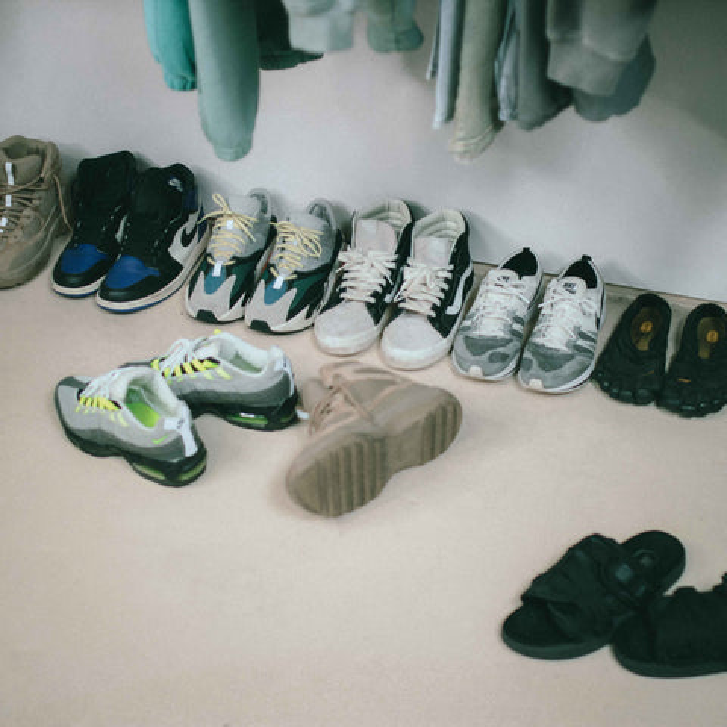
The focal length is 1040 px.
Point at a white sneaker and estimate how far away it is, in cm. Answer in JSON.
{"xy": [430, 293], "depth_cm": 171.8}
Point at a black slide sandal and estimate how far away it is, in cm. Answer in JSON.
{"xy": [592, 594], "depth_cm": 138.2}
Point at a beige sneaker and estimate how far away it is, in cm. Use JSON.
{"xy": [367, 435], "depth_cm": 144.5}
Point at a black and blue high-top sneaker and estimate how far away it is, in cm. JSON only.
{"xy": [96, 223], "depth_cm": 188.6}
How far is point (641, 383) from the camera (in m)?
1.633
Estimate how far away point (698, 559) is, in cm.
144.8
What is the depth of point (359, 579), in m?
1.444
